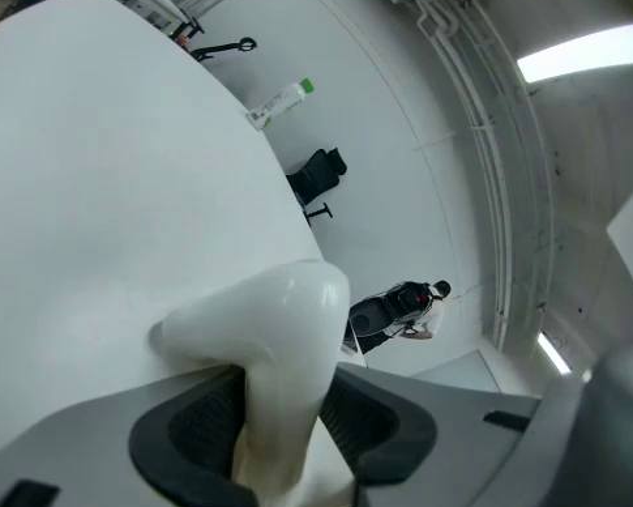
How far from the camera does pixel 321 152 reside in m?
2.16

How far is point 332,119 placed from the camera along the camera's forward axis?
2243 millimetres

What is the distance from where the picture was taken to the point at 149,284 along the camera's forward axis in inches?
3.29

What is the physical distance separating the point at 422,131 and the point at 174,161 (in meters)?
3.02

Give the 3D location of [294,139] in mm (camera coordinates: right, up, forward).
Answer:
(-246, 1459, 2337)

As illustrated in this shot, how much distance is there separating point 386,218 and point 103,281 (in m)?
2.92

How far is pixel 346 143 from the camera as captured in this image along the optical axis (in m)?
2.36

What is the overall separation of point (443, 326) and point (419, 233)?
6.822 feet

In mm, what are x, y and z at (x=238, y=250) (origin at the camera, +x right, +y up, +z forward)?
(-75, 4, 179)

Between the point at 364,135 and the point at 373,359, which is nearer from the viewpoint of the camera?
the point at 364,135

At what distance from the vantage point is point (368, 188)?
2.58 m

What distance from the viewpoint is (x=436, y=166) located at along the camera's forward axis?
244.1cm

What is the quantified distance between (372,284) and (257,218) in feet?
10.16

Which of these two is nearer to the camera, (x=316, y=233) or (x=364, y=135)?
(x=364, y=135)

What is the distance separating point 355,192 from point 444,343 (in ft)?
11.91

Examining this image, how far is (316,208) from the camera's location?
267.8cm

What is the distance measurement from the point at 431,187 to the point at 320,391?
10.161 ft

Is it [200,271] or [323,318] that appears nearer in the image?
[323,318]

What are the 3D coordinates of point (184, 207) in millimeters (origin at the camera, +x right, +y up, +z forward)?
(-103, 39, 134)

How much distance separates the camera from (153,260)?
0.09 m

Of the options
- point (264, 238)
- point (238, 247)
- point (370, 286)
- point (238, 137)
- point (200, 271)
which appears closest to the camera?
point (200, 271)

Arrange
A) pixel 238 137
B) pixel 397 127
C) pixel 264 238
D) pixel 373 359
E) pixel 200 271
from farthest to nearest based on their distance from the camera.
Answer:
pixel 373 359, pixel 397 127, pixel 238 137, pixel 264 238, pixel 200 271

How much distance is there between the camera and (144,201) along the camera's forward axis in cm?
9.9
